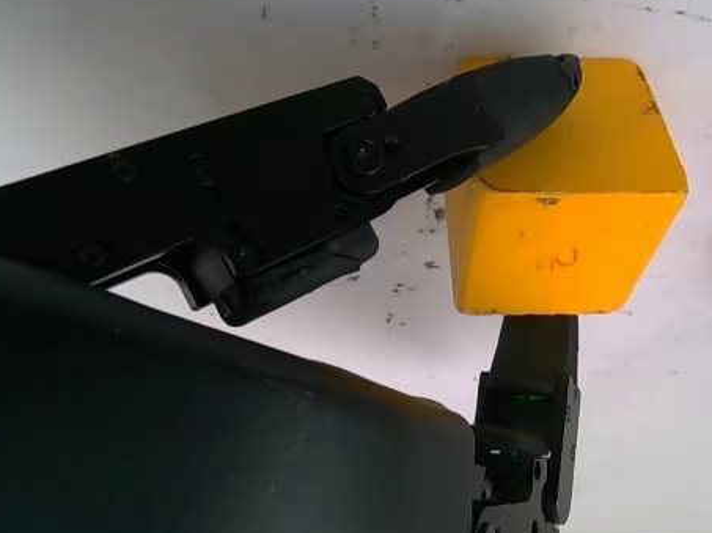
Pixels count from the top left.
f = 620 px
### I need to know which is nearer the camera, the spot at (x=478, y=79) or the spot at (x=316, y=49).
The closer one is the spot at (x=478, y=79).

### Depth reading at the spot at (x=450, y=337) in inches?
The depth is 10.7 inches.

### Tell me how far into the scene the spot at (x=503, y=77) sits, measured from the camera. Use inches.
It's roughly 4.2 inches from the lens.

### I need to know if the spot at (x=352, y=128) is closer than 2 inches to the camera.
No.

### Work out how far the spot at (x=154, y=46) is from the camera's viewpoint. Use inches.
About 6.1 inches from the camera.

### the depth at the spot at (x=587, y=419) in inches?
That's 14.2 inches.

### Based on this photo, what's the distance between the spot at (x=352, y=128) and the spot at (x=503, y=77) in inches?
I'd say 1.3 inches.

